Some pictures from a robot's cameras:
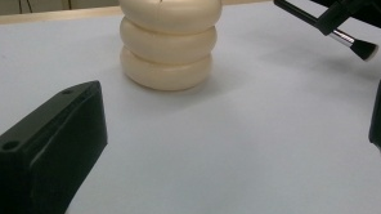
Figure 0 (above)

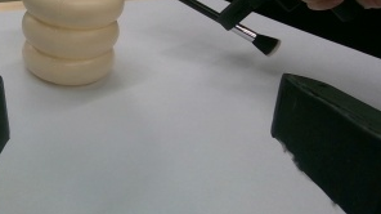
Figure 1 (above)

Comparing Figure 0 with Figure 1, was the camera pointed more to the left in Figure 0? yes
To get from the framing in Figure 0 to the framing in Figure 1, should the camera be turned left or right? right
